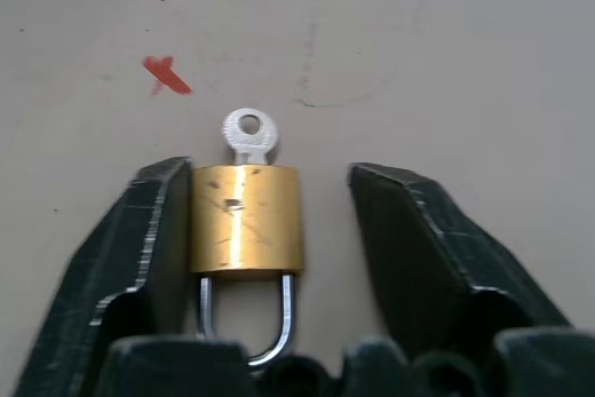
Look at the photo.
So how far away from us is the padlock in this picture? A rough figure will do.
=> 9 cm
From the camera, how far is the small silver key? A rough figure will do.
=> 10 cm
